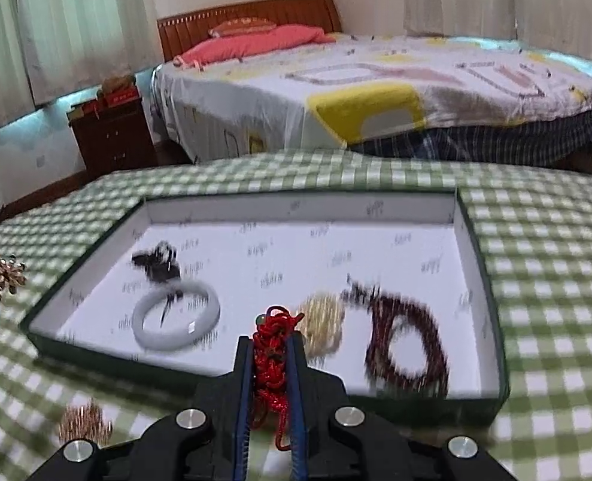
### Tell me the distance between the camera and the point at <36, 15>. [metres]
1.538m

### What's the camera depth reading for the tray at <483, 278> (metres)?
0.214m

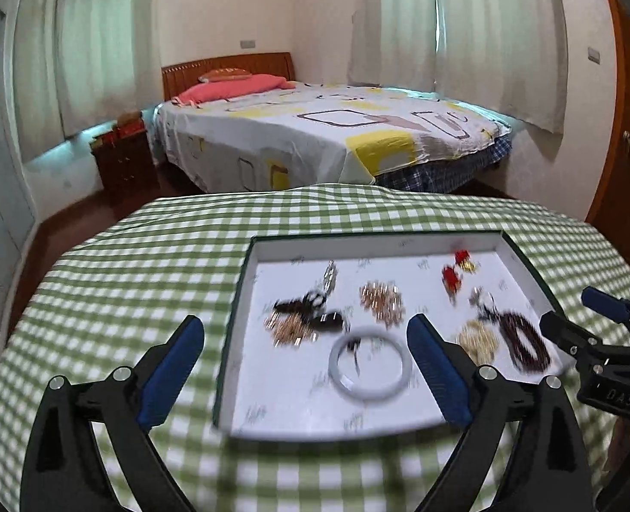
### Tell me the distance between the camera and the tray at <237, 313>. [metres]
0.221m

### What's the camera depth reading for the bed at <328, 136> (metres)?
0.499m

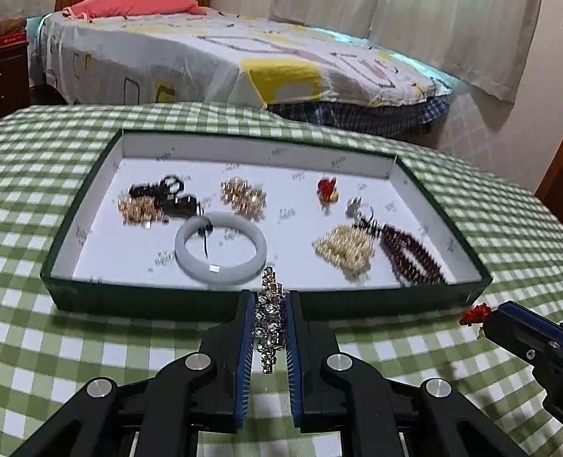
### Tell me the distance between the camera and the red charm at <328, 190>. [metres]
0.320m

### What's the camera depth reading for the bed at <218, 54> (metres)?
0.535m

